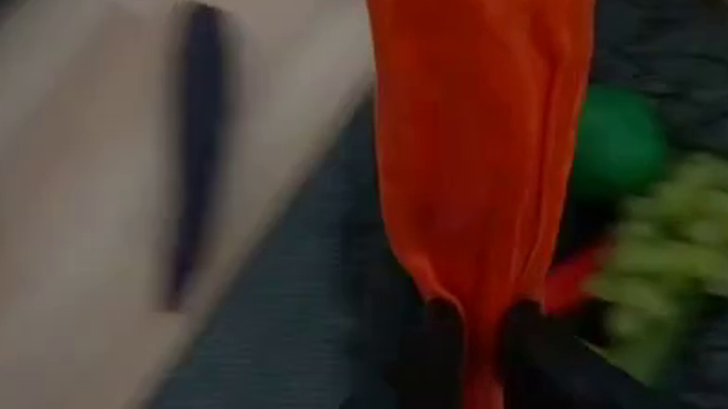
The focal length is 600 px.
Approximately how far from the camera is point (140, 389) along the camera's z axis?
0.327 meters

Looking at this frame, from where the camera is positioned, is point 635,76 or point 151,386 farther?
point 635,76

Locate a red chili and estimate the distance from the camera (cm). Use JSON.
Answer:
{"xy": [483, 136], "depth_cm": 9.6}

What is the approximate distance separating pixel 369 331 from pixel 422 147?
264mm

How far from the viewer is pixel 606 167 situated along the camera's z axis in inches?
12.73

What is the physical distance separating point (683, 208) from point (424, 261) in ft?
0.849

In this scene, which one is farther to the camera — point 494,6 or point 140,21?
point 140,21

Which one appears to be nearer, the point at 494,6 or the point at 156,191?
the point at 494,6

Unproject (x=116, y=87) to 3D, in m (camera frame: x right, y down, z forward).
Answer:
(-0.134, -0.064, 0.345)

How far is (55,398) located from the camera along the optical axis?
319 mm

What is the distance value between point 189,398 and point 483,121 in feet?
0.941

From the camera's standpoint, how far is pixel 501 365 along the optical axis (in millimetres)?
98

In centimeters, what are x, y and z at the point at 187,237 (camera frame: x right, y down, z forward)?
(-9.4, 1.8, 33.3)

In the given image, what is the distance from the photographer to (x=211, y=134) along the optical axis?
1.111ft

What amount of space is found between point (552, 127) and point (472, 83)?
15mm

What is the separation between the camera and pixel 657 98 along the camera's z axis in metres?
0.404

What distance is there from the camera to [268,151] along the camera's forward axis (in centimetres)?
35.6

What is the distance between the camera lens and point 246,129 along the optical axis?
35.5cm
